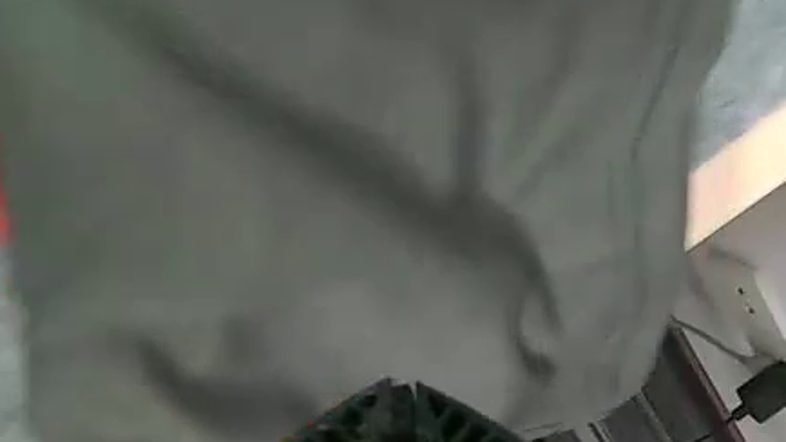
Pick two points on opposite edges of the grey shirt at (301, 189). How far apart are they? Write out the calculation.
Physical span ≈ 18.7 cm
Endpoints: (2, 189), (685, 189)
Span in pixels = 685 − 2 = 683 px
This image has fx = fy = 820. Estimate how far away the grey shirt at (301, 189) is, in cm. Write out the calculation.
Distance = focal length × physical span ÷ span in pixels = 820 × 18.7 ÷ 683 = 22.5 cm
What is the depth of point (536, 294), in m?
0.247
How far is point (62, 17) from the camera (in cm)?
20.0
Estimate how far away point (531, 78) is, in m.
0.230
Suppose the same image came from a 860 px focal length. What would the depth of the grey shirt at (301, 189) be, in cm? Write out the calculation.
Distance = focal length × physical span ÷ span in pixels = 860 × 18.7 ÷ 683 = 23.5 cm
